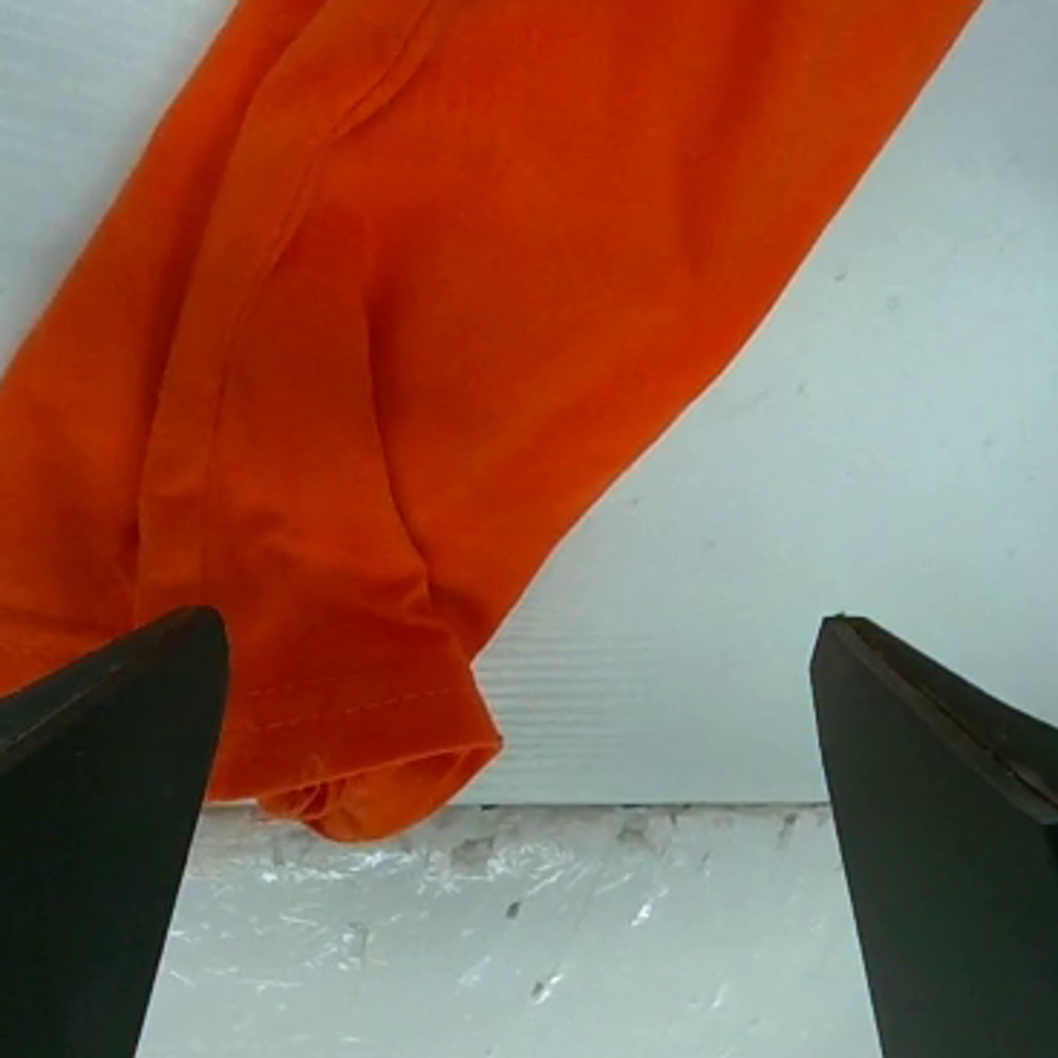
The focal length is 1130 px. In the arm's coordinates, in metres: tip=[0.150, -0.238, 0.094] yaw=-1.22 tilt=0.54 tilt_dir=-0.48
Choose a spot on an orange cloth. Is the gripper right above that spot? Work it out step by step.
Orange cloth: at (514, 136)
Where the gripper would land: (378, 432)
Offset right in the picture ≈ 0.027 m
Offset up in the picture ≈ 0.049 m
Picture right, in the arm's axes = (cos(yaw), sin(yaw)) = (cos(-1.22), sin(-1.22)) = (0.344, -0.939)
Picture up, in the arm's axes = (-sin(yaw), cos(yaw)) = (0.939, 0.344)
Move = offset right * picture right + offset up * picture up = 0.027 * (0.344, -0.939) + 0.049 * (0.939, 0.344) = (0.055, -0.008) m
Target = tip + move = (0.150, -0.238) + (0.055, -0.008) = (0.205, -0.246) m
Distance to move = sqrt(0.055^2 + (-0.008)^2) = 0.056 m
Lined up (within 0.02 m)? 0.056 >= 0.02, so no
